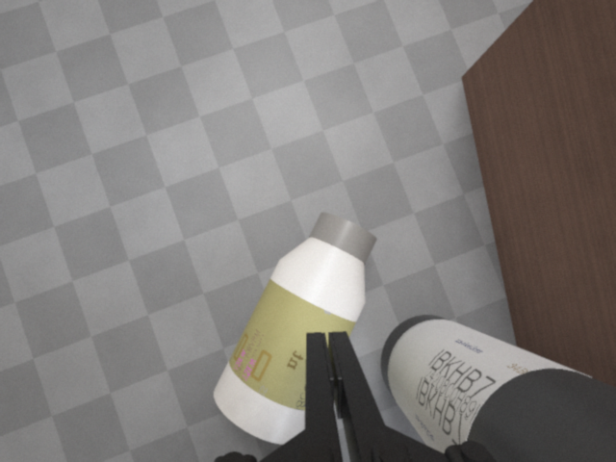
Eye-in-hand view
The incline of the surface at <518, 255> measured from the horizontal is 90°.
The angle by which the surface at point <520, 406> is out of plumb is 0°.
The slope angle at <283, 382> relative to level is 4°.
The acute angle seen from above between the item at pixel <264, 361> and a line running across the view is 64°.
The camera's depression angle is 85°.
